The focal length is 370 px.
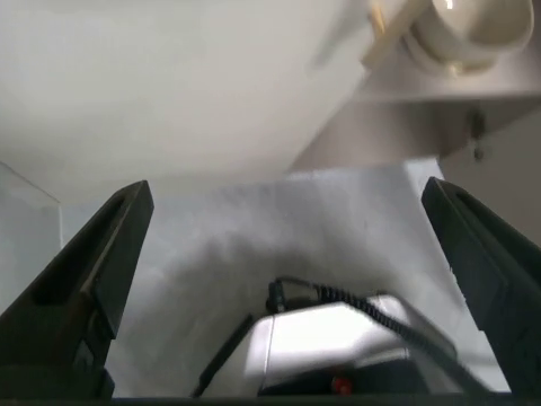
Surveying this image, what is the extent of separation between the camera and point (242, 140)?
0.466 metres

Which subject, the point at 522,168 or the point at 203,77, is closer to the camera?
the point at 203,77

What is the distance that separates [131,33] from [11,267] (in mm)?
449

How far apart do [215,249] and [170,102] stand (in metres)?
0.486

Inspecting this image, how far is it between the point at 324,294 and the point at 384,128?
419 millimetres

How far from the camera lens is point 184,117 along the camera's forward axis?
0.372 metres

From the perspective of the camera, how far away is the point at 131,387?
0.689 metres

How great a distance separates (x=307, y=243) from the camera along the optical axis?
32.84 inches

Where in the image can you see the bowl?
(467, 28)

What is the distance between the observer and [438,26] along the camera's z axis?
1.427 feet

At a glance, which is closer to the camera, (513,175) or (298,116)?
(298,116)

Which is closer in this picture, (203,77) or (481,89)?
(203,77)

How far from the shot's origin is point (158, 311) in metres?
0.727

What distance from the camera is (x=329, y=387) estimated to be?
0.542 meters

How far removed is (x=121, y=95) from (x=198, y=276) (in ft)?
1.695

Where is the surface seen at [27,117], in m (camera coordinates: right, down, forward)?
(-0.208, -0.073, 0.309)

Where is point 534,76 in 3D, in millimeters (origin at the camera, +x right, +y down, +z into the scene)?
(391, -187, 550)

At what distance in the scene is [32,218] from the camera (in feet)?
1.948
